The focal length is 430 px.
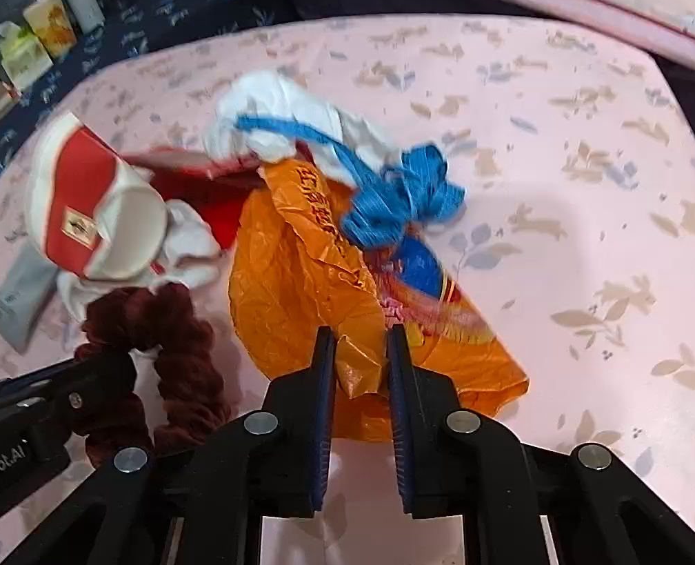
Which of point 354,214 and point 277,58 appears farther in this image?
point 277,58

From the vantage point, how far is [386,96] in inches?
10.53

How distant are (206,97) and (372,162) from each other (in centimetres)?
19.8

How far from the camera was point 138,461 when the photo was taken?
0.225ft

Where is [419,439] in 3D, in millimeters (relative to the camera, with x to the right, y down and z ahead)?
(14, 31, 80)

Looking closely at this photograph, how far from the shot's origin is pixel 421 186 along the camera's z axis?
18.7cm

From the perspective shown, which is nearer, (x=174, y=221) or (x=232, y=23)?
(x=174, y=221)

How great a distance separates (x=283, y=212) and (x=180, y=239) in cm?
7.4

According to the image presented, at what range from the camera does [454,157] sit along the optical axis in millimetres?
226

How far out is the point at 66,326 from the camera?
0.221 m

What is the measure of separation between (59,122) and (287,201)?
15.2cm

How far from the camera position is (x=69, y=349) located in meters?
0.212

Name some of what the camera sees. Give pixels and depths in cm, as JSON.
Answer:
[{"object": "crumpled orange plastic bag", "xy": [291, 270], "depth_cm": 16.9}, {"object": "white cloth", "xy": [266, 93], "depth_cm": 21.0}, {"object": "blue ribbon", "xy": [402, 201], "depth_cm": 18.2}]

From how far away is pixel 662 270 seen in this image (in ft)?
0.527

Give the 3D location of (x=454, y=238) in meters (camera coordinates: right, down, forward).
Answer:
(0.050, -0.020, 0.198)

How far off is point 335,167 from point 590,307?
0.423 ft

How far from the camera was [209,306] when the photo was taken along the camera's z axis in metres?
0.206

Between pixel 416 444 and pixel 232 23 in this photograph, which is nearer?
pixel 416 444
